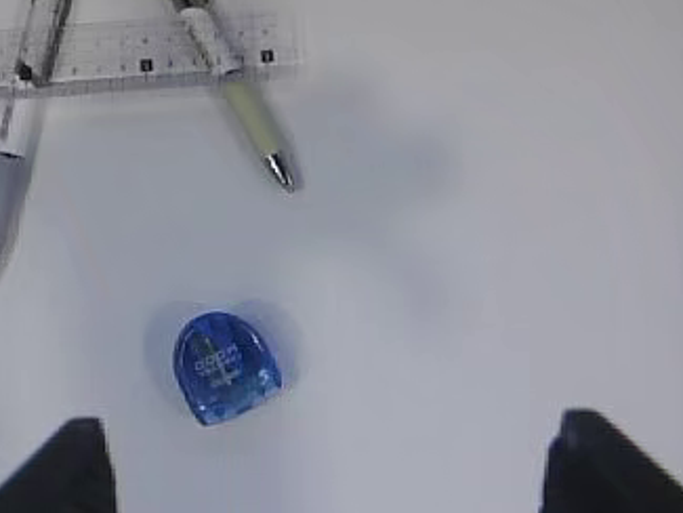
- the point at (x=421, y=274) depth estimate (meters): 0.413
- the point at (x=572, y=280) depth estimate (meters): 0.410
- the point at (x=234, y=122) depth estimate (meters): 0.425
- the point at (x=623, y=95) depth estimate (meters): 0.419
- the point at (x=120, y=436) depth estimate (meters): 0.409
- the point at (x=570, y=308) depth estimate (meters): 0.408
